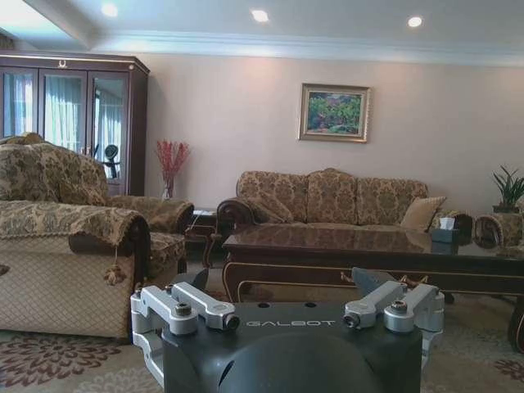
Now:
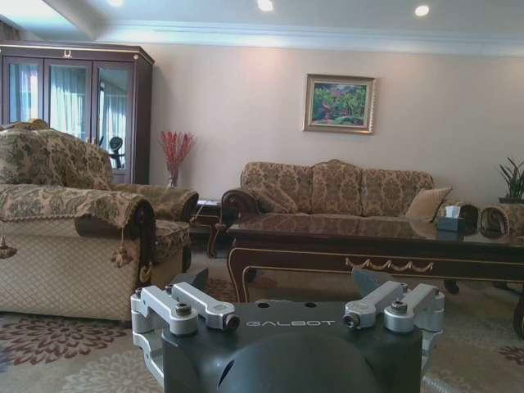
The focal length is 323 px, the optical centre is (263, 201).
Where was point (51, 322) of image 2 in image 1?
[45, 340]
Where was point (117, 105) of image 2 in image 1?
[112, 114]
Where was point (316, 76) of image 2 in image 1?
[311, 85]
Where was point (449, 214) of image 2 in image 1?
[443, 226]
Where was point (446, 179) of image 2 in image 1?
[441, 187]
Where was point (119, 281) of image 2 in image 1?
[113, 298]
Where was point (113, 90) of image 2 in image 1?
[108, 99]
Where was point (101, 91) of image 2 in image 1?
[97, 99]
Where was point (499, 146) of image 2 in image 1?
[492, 155]
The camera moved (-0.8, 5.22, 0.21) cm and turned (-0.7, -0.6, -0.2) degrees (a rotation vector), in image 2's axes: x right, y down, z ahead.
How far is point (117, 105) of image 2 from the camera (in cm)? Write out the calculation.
In image 1: (112, 114)
Lens distortion: small
With the camera's turn undone = (112, 114) rotated by (0.7, 0.6, 0.2) degrees = (116, 110)
Disparity in y = 110 - 105 = 5 px, too small to triangulate
Depth ≈ 334.8 cm
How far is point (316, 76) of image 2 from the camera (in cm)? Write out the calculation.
In image 1: (311, 85)
Lens distortion: small
With the camera's turn undone = (311, 85) rotated by (0.7, 0.6, 0.2) degrees = (315, 81)
Disparity in y = 81 - 76 = 5 px, too small to triangulate
Depth ≈ 361.6 cm
